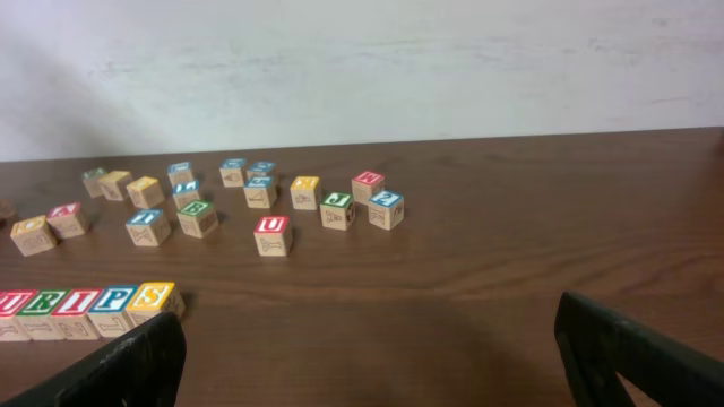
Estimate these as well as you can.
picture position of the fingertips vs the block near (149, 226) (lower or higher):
lower
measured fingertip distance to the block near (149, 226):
14.8 inches
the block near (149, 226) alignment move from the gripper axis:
9.0 inches left, then 4.6 inches down
